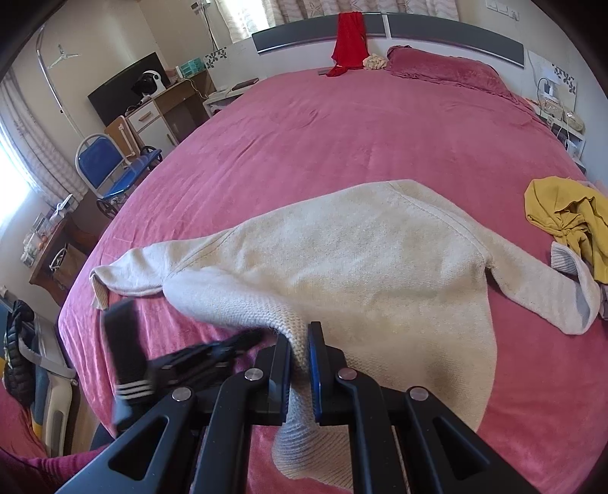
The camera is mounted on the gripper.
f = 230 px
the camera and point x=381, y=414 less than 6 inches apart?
Yep
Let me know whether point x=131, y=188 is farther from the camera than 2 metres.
Nope
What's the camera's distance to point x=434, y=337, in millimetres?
I'd estimate 210 millimetres.
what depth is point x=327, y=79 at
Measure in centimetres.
It's roughly 89.5 centimetres from the lens.
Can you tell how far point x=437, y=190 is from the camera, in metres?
Roughly 0.349 metres from the viewpoint.
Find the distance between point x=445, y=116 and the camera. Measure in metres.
About 0.495 metres.
